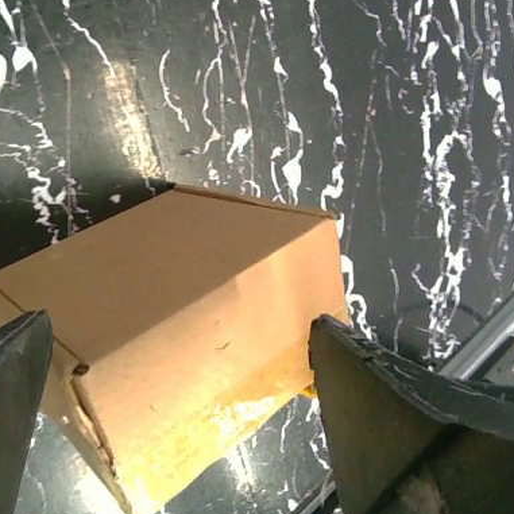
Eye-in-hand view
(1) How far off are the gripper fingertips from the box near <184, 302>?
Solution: 0.6 inches
